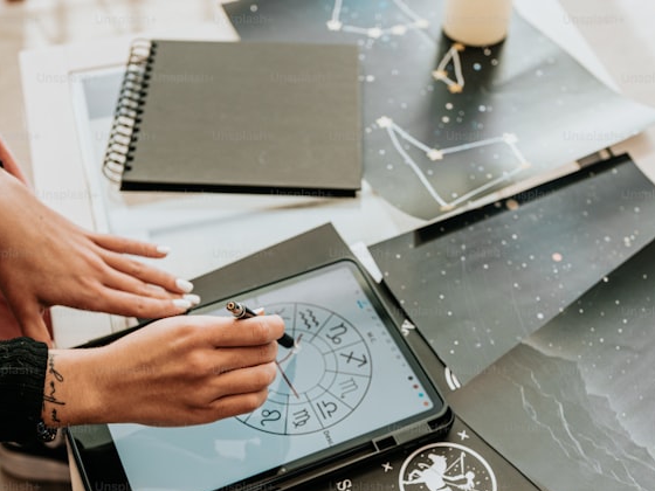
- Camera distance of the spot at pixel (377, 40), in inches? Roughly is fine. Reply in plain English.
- It's 36 in away.
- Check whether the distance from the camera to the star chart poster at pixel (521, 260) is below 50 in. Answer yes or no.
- Yes.
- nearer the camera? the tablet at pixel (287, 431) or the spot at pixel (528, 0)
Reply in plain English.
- It's the tablet at pixel (287, 431).
